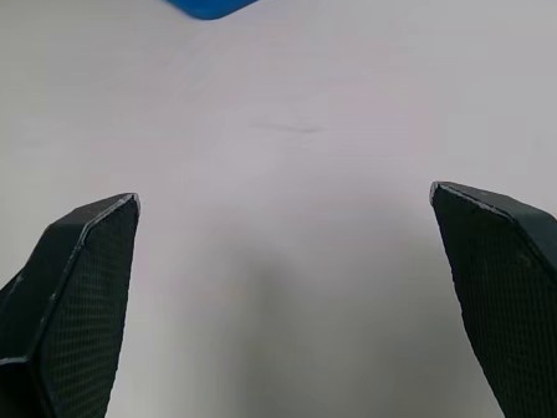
Of the pair the point at <541, 241> and the point at <448, 185>, the one farther out is the point at <448, 185>.
Between the point at <174, 11> and the point at <481, 361>, the object deeper in the scene is the point at <174, 11>.
The estimated depth of the point at <75, 326> from the camera is 0.066 m.
In this image, the depth of the point at <240, 322> is roughly 0.157 m.
